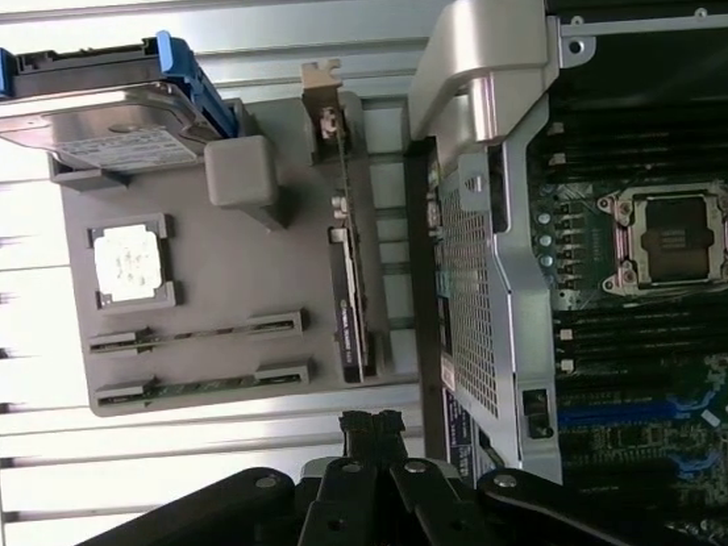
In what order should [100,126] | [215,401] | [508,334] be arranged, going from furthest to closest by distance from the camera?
[215,401] > [100,126] > [508,334]

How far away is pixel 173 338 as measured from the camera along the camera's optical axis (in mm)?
351

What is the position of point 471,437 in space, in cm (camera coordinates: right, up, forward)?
(7.4, -11.4, 35.9)

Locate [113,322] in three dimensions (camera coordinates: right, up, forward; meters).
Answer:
(-0.175, -0.035, 0.354)

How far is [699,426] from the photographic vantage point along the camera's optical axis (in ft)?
1.20

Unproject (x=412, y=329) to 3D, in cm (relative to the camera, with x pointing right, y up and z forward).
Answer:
(3.5, -4.0, 37.2)

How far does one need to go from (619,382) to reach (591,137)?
0.17m

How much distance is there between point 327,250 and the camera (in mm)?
361

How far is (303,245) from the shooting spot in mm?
361

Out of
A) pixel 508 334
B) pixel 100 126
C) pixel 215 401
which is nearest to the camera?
pixel 508 334

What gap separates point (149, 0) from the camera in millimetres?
364

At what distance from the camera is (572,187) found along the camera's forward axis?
14.06 inches

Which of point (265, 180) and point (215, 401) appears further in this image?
point (215, 401)

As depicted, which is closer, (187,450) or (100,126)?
(100,126)

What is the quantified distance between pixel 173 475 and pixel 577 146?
366mm

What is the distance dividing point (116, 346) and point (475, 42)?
0.28 m

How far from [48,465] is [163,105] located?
11.47 inches

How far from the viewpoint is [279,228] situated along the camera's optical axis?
0.35 m

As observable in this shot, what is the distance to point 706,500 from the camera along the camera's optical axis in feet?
1.20

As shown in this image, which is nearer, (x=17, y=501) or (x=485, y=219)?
(x=485, y=219)

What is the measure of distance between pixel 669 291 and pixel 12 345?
466 mm

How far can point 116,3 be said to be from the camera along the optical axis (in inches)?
14.29

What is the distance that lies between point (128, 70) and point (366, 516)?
0.665 ft
